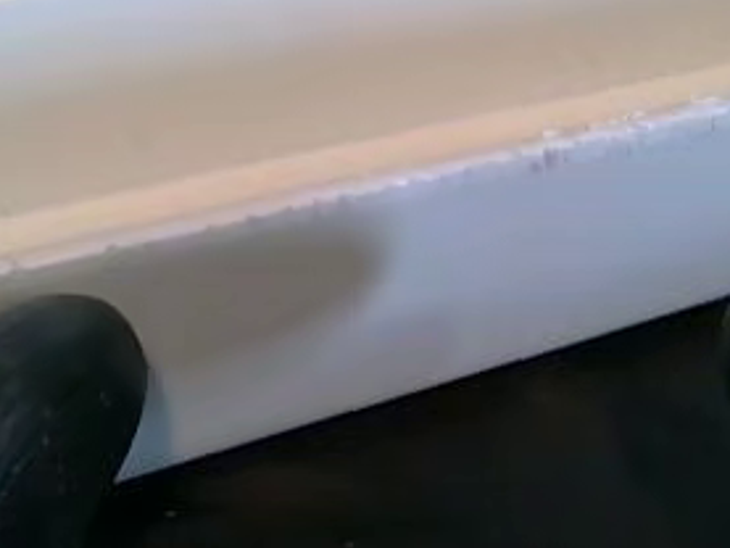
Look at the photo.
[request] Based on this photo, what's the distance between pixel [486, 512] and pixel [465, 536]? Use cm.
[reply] 0.4 centimetres.
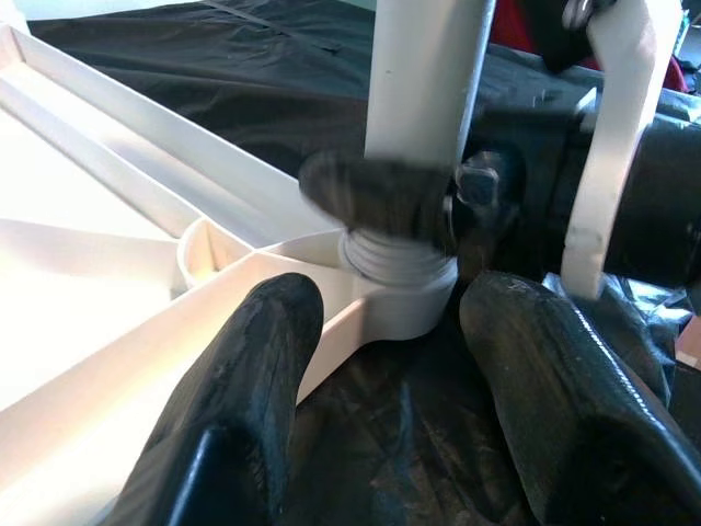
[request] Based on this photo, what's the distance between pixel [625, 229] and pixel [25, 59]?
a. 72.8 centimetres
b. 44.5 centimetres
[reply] b
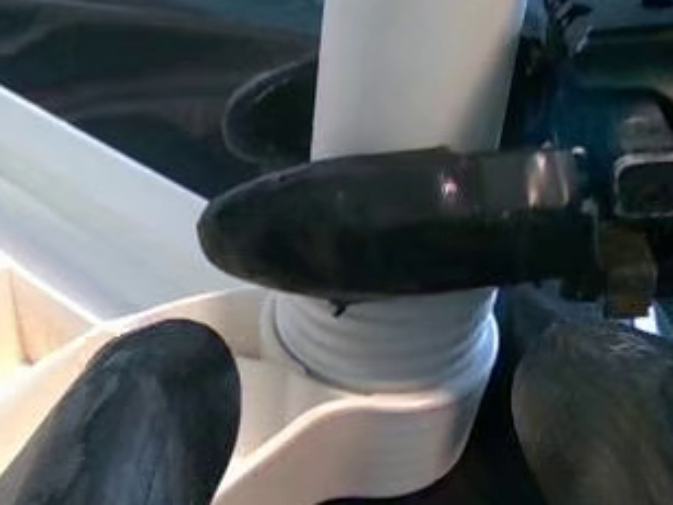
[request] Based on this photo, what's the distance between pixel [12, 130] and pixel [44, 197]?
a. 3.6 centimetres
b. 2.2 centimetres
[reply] b
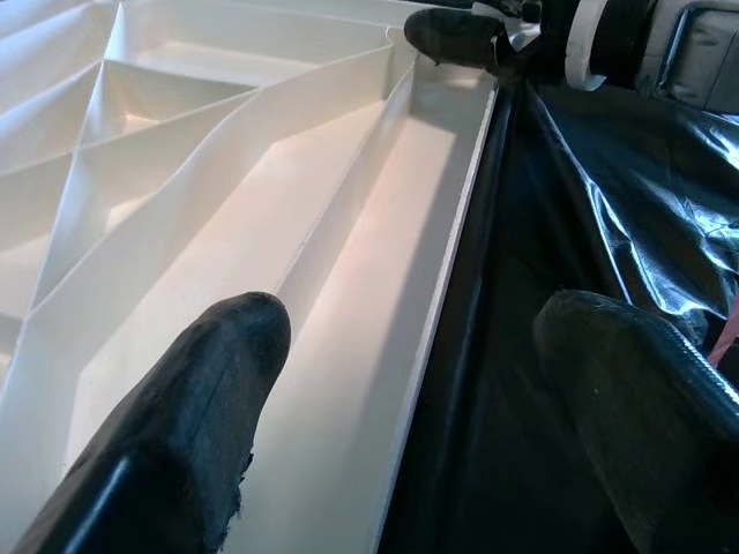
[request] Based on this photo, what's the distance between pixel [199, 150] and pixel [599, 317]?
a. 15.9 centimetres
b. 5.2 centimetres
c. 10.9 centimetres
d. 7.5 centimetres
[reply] a
